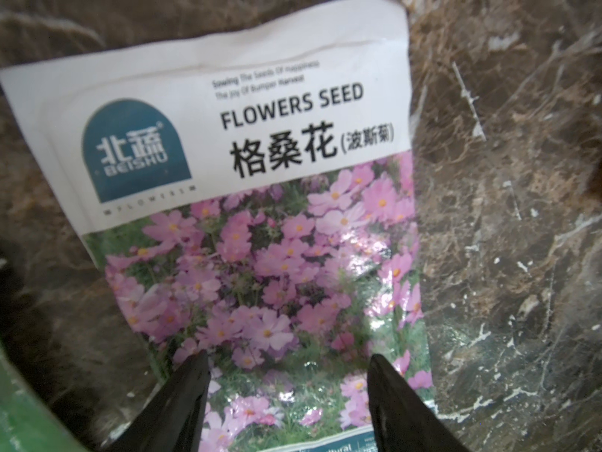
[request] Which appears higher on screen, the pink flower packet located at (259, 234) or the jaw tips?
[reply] The pink flower packet located at (259, 234).
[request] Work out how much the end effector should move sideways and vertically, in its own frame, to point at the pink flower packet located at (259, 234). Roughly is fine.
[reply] 1 cm to the left; 5 cm up.
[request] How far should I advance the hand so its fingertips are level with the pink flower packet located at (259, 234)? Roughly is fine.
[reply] About 1 cm.
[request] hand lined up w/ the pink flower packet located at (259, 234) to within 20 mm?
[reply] no
